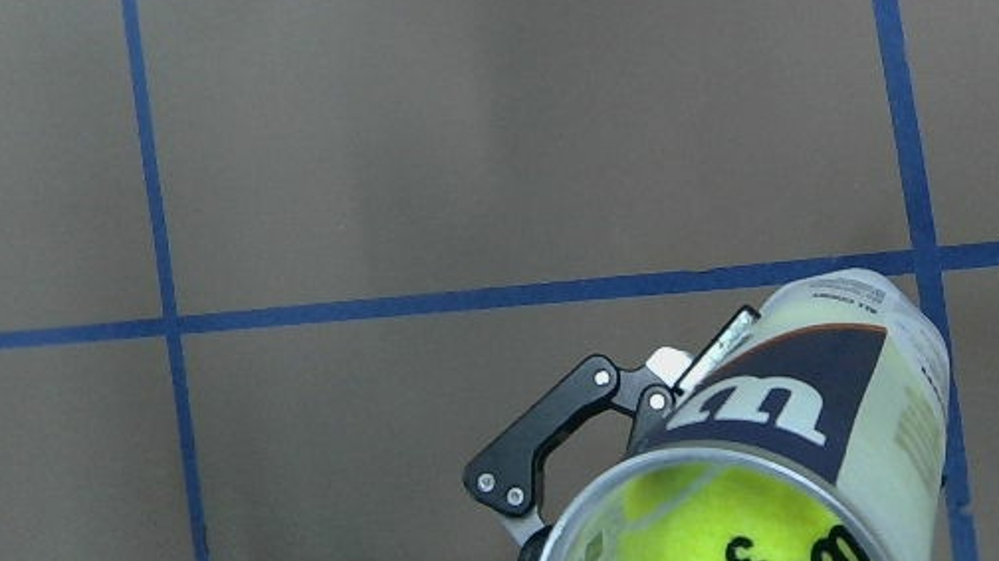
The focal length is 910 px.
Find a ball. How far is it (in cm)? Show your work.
Position in the image: (728, 542)
Opposite edges: (617, 552), (865, 552)
Size in the image = 865 - 617 = 248 px
Real size ≈ 5.1 cm
Distance = focal length * real size / size in the image = 910 * 5.1 / 248 = 18.7 cm
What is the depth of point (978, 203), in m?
0.37
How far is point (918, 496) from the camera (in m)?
0.20
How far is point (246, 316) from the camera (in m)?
0.49
